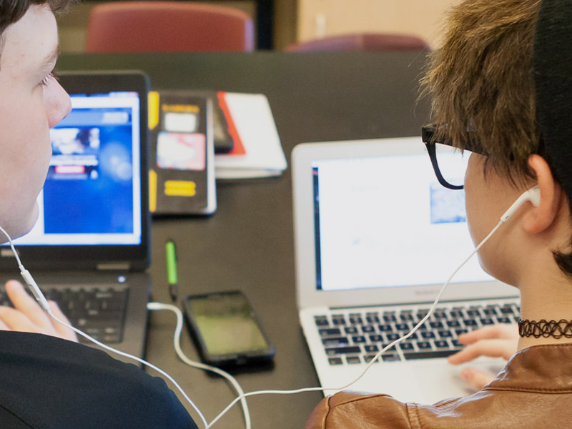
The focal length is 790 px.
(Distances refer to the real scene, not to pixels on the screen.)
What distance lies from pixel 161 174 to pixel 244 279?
295 millimetres

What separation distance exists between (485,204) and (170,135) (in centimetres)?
81

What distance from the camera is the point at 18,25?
0.72 metres

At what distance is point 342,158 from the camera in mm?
1163

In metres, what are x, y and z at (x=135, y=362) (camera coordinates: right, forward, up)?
(-0.20, 1.06, -0.20)

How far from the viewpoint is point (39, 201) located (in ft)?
3.95

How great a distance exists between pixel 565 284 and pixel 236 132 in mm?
939

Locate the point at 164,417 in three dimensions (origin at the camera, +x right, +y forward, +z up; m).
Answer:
(-0.11, 0.73, -0.19)

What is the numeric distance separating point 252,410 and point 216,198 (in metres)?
0.57

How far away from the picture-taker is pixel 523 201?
30.3 inches

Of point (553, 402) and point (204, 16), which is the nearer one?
point (553, 402)

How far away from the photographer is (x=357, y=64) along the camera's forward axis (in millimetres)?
2046

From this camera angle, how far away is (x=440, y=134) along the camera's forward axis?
0.84m

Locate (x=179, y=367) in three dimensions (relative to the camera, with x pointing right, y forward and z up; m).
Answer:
(-0.15, 1.07, -0.21)

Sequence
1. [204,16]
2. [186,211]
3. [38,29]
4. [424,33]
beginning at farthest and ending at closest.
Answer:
[424,33] > [204,16] > [186,211] > [38,29]

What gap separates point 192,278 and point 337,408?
0.54 metres

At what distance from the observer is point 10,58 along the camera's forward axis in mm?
719

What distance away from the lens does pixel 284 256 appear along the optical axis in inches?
52.9

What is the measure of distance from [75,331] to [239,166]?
576mm

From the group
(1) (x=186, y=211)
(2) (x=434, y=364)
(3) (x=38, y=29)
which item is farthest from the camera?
(1) (x=186, y=211)

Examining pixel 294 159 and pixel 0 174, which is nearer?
pixel 0 174

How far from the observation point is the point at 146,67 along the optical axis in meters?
1.97

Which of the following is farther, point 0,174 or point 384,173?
point 384,173
